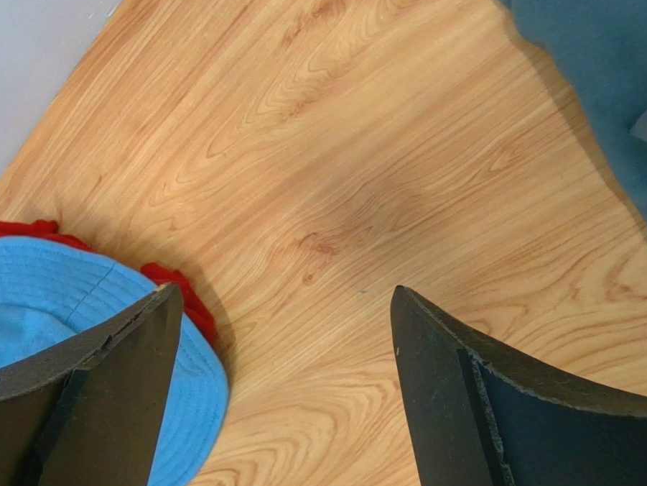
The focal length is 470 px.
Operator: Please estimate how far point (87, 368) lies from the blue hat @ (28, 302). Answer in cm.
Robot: around 25.1 cm
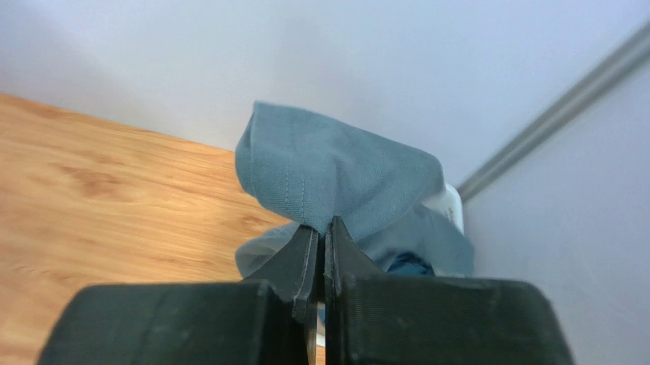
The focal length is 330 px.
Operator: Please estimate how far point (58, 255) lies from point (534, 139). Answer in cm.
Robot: around 82.5 cm
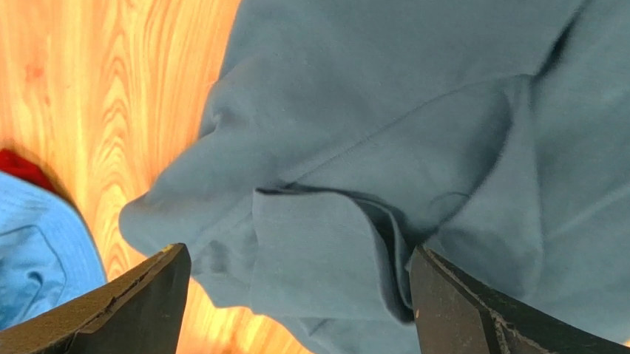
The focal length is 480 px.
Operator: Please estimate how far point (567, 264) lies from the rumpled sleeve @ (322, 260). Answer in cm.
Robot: around 10.8 cm
